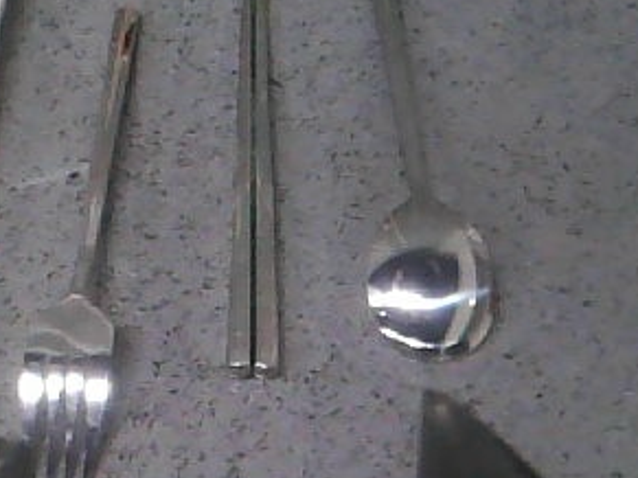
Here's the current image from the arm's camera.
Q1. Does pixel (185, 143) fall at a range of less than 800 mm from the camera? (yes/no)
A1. Yes.

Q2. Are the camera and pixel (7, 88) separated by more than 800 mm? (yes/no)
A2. No.

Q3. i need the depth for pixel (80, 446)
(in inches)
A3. Close to 11.2 in.

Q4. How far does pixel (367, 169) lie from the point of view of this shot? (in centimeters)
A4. Somewhere near 34.8 cm.

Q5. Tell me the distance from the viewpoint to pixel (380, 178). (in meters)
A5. I'd say 0.346 m.

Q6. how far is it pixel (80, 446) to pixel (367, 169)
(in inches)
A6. I'd say 5.0 in.

